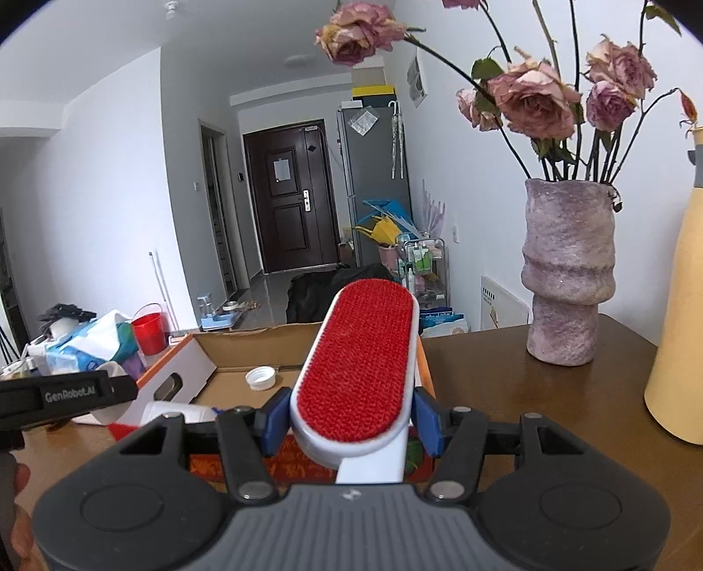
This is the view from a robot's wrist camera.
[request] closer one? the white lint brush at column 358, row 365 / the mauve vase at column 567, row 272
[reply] The white lint brush.
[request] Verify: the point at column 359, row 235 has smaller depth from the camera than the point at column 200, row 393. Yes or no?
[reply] No.
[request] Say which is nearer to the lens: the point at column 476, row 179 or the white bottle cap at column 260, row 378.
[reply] The white bottle cap at column 260, row 378.
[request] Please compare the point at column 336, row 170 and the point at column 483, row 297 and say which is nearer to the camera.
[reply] The point at column 483, row 297.
